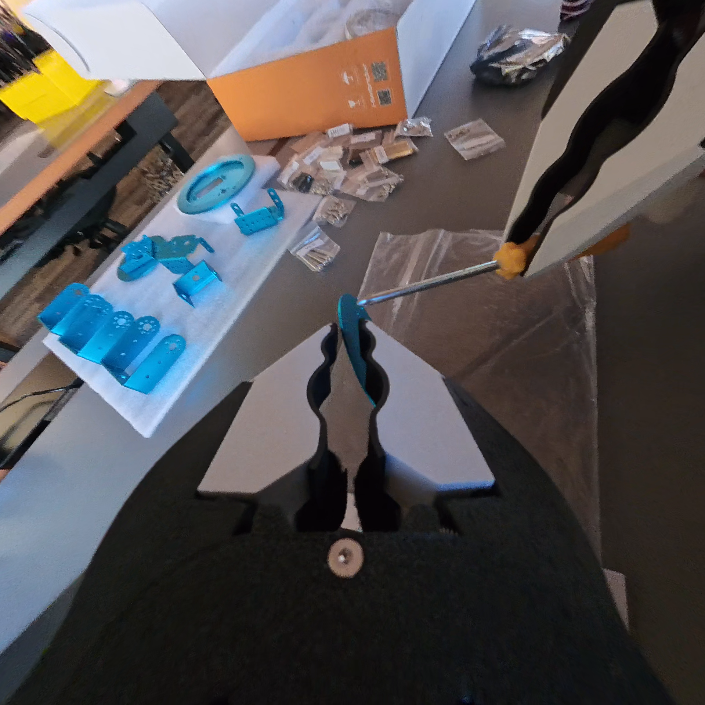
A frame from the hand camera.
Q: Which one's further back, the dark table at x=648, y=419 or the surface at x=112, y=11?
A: surface at x=112, y=11
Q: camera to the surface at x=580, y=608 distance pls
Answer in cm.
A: 4.7
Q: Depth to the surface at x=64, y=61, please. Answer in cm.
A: 93.5
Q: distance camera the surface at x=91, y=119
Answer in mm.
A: 842
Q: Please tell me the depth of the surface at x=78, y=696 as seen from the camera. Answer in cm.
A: 3.7
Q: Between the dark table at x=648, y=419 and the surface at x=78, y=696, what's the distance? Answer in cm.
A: 23.7
